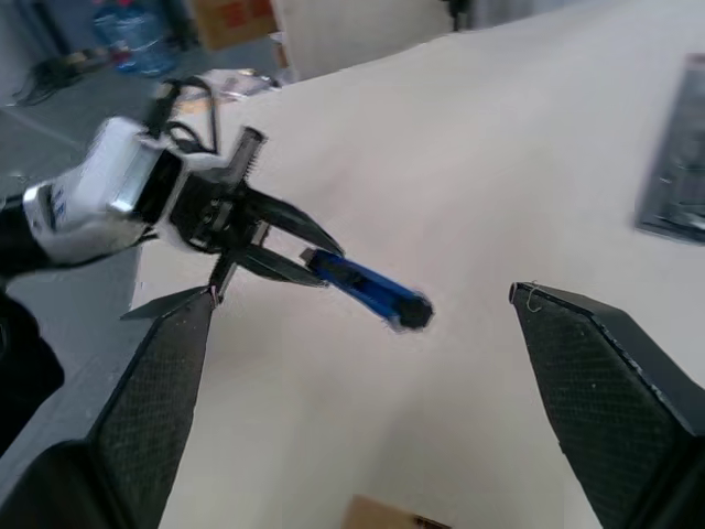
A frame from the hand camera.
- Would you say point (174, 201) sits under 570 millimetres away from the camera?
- Yes.
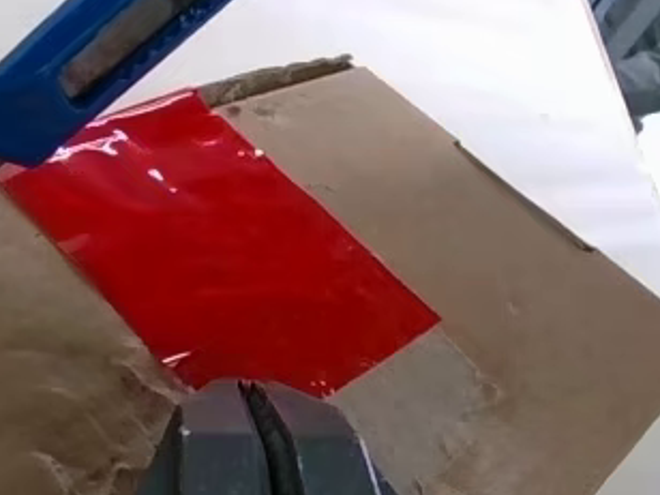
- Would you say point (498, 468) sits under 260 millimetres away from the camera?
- Yes.
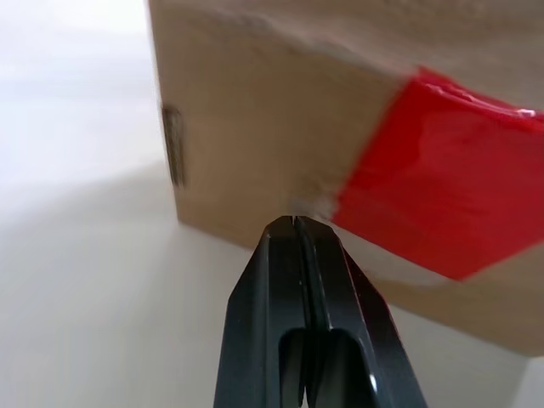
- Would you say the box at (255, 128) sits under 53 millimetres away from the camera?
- No.
